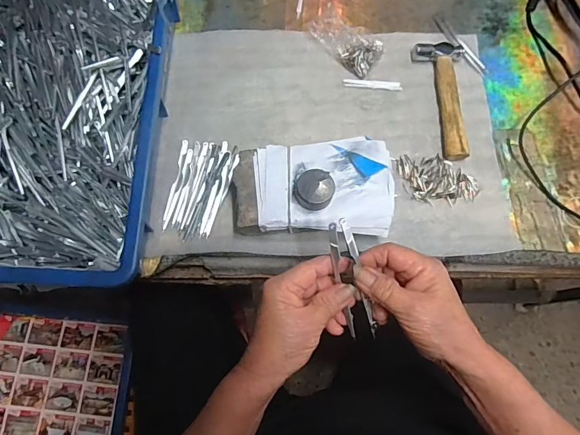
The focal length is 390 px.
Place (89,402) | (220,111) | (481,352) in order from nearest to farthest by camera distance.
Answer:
(481,352) → (220,111) → (89,402)

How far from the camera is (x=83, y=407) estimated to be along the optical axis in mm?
595

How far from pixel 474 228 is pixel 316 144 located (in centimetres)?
20.0

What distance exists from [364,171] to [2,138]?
0.378 metres

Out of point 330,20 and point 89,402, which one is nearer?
point 330,20

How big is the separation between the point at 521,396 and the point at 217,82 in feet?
1.441

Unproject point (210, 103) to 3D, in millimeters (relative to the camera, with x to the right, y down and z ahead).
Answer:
(-100, -142, 478)

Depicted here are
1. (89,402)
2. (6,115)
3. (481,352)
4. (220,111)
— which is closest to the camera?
(481,352)

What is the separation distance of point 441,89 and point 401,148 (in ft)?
0.300

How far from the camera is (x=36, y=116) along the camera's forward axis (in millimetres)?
390

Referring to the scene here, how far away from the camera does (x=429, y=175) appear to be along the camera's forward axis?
1.541 feet

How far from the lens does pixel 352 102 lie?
493 millimetres

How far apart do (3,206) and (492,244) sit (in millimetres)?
521

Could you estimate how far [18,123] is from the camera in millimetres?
383

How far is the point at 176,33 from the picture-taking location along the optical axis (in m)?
0.499

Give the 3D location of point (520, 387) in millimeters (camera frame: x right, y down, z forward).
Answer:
(169, 125, 303)

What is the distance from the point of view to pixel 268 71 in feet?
1.625

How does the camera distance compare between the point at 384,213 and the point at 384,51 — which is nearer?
the point at 384,213

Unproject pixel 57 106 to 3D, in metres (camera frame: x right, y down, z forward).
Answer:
(-0.247, -0.118, 0.391)

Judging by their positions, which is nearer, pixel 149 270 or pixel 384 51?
pixel 149 270

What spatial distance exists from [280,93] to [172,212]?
0.203 metres

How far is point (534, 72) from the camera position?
513 mm

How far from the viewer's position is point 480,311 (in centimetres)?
94.8
